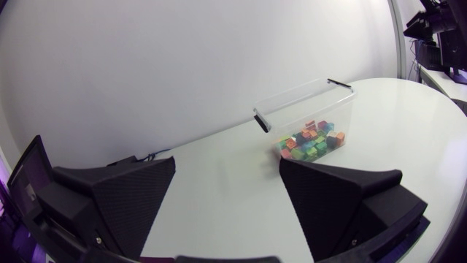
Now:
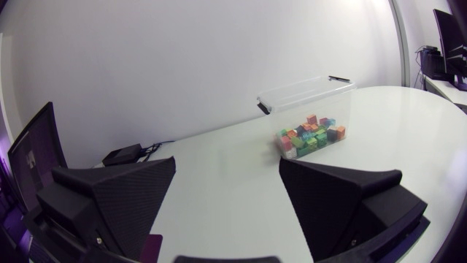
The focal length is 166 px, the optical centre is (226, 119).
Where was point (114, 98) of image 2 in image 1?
[103, 112]
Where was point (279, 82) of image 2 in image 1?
[273, 82]
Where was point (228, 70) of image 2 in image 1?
[219, 73]
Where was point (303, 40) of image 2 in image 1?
[297, 35]
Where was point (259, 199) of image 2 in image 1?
[263, 216]
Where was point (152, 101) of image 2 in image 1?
[142, 111]
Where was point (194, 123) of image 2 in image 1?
[188, 129]
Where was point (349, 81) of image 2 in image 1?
[350, 87]
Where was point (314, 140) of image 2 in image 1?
[314, 150]
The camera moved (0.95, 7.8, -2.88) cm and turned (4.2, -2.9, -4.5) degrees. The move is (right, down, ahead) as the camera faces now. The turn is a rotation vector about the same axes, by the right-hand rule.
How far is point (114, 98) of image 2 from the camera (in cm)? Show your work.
Same point in image 1: (103, 112)
Lens distortion: too large to triangulate
Depth ≈ 76.2 cm
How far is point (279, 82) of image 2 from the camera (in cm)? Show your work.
Same point in image 1: (273, 82)
Lens distortion: small
Corrected for the turn = (273, 82) rotated by (-4.2, 2.9, 4.5) degrees = (284, 98)
Disparity in y = 98 - 82 = 16 px
Pixels from centre = 98 - 119 = -21 px
Depth = (focal length * move down - pixels from centre * move ahead) / disparity = (166 * 7.8 - (-21) * (-2.88)) / 16 = (1294.8 - 60.48) / 16 = 1234.32 / 16 = 77.1 cm
